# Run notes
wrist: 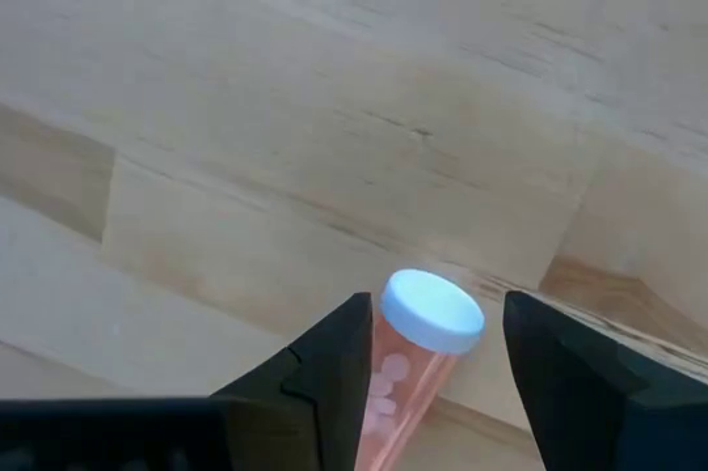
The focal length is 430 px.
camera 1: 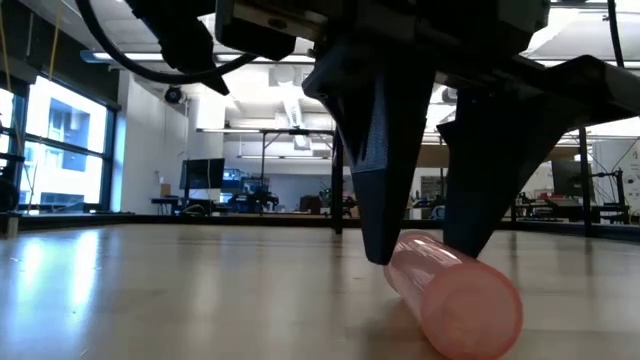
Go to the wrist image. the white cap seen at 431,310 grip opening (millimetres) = 20
